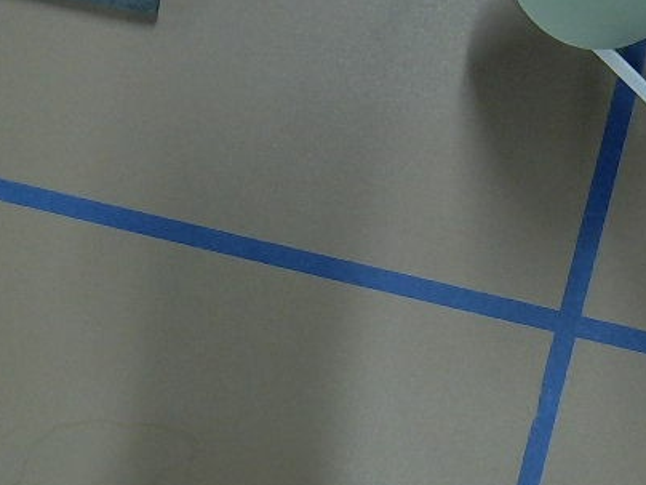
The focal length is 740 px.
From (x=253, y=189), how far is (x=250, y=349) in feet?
0.24

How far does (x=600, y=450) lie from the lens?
32.3 cm

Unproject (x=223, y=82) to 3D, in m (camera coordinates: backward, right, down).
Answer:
(-0.343, -0.045, -0.073)

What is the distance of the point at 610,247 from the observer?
0.32m

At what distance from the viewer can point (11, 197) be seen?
1.155 feet

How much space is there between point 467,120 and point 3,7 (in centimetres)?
21.9

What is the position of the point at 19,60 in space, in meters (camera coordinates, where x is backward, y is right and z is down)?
(-0.353, -0.139, -0.084)

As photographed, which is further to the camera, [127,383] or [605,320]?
[127,383]

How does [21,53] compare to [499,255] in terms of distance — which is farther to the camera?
[21,53]

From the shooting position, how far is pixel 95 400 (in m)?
0.35

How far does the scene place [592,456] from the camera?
0.32 metres

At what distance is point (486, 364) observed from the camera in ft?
1.08

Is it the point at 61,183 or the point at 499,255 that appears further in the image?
the point at 61,183

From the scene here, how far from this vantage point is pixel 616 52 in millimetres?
312

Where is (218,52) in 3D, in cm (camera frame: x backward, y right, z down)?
(-34.3, -4.7, -8.7)

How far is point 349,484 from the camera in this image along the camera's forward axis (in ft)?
1.10

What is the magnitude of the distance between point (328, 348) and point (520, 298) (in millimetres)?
90

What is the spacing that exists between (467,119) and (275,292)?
0.384 feet

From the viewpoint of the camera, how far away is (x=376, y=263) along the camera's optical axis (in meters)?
0.34

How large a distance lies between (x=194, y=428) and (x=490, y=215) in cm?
16.6

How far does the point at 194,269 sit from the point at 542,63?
18.3 centimetres
